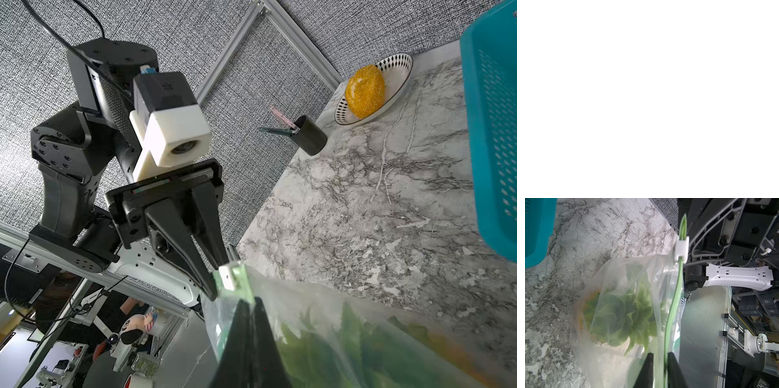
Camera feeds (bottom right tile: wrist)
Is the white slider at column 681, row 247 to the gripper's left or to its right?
right

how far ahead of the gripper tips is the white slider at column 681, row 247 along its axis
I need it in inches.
0.7

